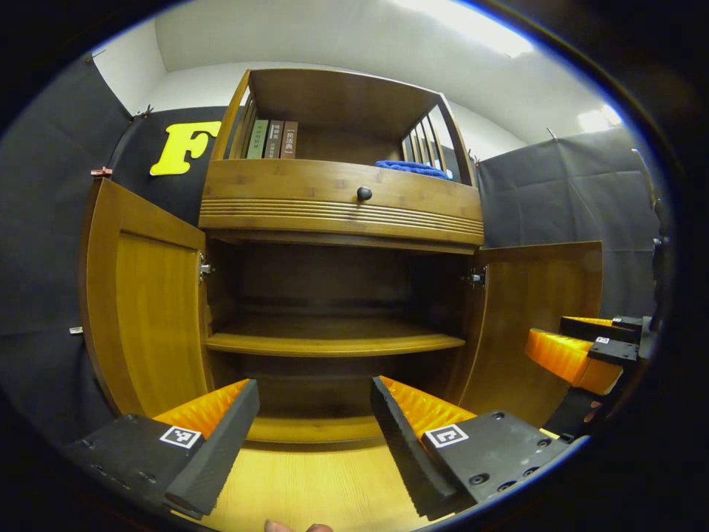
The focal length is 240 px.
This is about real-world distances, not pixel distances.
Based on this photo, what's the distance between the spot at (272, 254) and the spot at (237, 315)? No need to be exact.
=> 4 centimeters.
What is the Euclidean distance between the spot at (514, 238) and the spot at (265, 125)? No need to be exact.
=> 21 centimeters.
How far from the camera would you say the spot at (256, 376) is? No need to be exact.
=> 12 centimeters.
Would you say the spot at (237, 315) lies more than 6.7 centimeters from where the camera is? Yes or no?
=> Yes.
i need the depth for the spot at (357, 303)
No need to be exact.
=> 14 centimeters.
